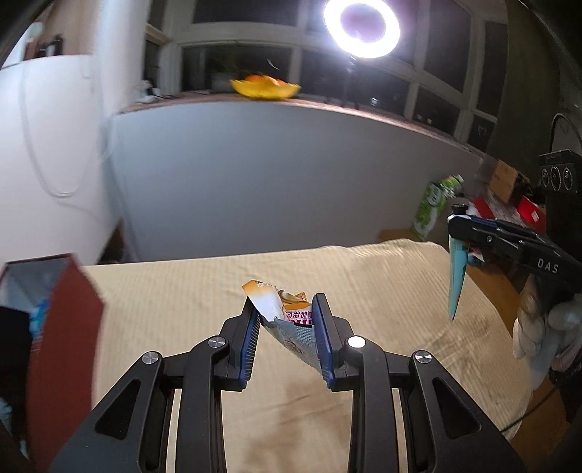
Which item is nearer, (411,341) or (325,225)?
(411,341)

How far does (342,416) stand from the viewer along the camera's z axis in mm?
166

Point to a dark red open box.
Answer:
(61, 327)

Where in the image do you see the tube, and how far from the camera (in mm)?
(456, 276), 156 mm

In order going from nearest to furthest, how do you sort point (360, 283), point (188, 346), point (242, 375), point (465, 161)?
point (242, 375)
point (188, 346)
point (360, 283)
point (465, 161)

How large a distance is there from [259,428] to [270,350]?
8.8 cm

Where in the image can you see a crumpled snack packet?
(291,321)

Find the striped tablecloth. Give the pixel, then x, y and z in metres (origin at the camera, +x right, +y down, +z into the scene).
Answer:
[382,298], at (0.133, 0.078, 0.288)

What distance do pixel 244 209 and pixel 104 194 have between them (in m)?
0.412

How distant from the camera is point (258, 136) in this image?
518mm

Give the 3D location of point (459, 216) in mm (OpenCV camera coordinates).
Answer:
(150, -23, 152)

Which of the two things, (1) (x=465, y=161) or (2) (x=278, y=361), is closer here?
(2) (x=278, y=361)

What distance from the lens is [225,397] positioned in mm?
172

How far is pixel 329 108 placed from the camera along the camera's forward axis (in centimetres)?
51.5

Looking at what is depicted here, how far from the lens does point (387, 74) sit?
106.9 cm

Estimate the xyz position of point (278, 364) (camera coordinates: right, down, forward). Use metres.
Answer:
(-0.009, 0.127, 0.210)

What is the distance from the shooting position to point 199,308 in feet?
0.817

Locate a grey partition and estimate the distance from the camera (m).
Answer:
(291, 174), 0.604 m

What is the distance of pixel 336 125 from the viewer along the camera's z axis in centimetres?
53.8

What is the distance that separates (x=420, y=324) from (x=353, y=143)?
0.512m

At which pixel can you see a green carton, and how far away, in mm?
[434,203], 771 mm

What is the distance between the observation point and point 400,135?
0.588 m

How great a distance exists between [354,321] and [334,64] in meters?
1.361
